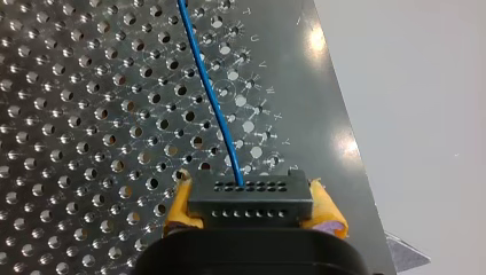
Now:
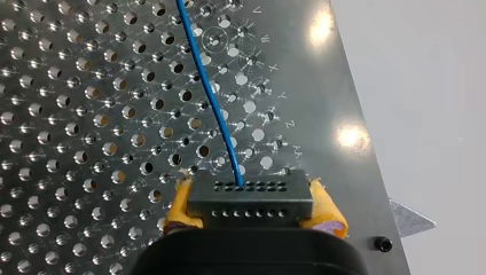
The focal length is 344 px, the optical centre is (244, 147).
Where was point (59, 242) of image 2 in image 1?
[69, 253]
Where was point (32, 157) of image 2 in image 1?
[45, 174]
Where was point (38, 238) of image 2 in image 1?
[49, 250]
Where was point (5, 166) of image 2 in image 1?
[19, 182]
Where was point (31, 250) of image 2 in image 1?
[42, 261]
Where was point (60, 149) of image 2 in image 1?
[71, 166]
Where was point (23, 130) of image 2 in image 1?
[36, 148]
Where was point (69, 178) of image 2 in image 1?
[79, 193]
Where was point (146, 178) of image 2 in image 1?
[151, 193]
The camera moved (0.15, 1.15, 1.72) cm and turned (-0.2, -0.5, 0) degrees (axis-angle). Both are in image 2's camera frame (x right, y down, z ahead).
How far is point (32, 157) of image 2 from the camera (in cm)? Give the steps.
Match in image 1: (45, 174)
Lens distortion: small
Corrected for the turn = (45, 174) rotated by (0.2, 0.5, 0) degrees = (49, 173)
Shift in x = 49 - 32 = 17 px
Pixels from centre = 49 - 244 = -195 px
Depth = (focal length * move right - pixels from centre * move ahead) / shift = (344 * 0.15 - (-195) * 1.72) / 17 = (51.6 - (-335.4)) / 17 = 387 / 17 = 22.8 cm
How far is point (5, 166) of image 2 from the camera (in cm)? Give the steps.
Match in image 1: (19, 182)
Lens distortion: small
Corrected for the turn = (19, 182) rotated by (0.2, 0.5, 0) degrees = (23, 181)
Shift in x = 23 - 5 = 18 px
Pixels from centre = 23 - 244 = -221 px
Depth = (focal length * move right - pixels from centre * move ahead) / shift = (344 * 0.15 - (-221) * 1.72) / 18 = (51.6 - (-380.12)) / 18 = 431.72 / 18 = 24.0 cm
